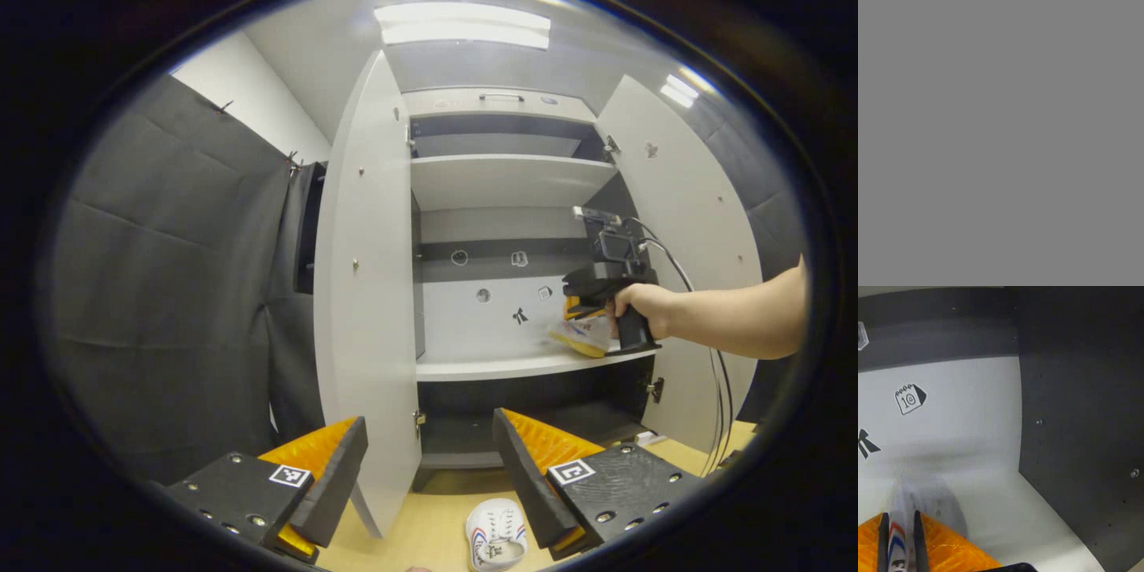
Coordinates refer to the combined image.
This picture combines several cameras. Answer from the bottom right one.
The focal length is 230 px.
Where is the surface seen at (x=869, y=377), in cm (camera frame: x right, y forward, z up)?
(-16.0, 23.2, 7.6)

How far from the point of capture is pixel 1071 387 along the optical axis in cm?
22.2

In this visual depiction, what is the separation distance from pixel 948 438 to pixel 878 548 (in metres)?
0.226

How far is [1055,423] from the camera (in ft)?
0.857

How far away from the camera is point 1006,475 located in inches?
14.23

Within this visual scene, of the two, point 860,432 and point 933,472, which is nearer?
point 860,432

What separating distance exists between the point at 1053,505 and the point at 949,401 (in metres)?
0.211

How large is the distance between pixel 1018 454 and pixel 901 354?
245 mm

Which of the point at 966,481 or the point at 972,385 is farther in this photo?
the point at 966,481

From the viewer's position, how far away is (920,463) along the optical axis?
297mm

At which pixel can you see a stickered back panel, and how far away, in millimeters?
(869, 403), 242 millimeters

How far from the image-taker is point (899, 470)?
11.32 inches

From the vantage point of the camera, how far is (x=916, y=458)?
0.292 meters

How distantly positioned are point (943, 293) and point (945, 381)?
0.460ft

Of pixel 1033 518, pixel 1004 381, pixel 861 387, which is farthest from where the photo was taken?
pixel 1004 381

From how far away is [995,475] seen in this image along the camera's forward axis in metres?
0.354

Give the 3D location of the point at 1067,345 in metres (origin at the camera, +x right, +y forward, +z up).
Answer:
(0.077, 0.206, 0.090)

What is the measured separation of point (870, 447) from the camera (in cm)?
26.0
